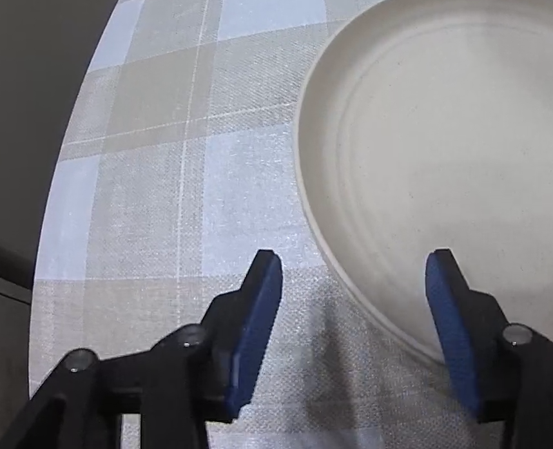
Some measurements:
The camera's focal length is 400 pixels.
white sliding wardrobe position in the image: not in the image
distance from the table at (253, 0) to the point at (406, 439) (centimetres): 26.5
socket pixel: not in frame
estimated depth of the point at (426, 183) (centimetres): 15.5
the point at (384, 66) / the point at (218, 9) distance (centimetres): 13.6
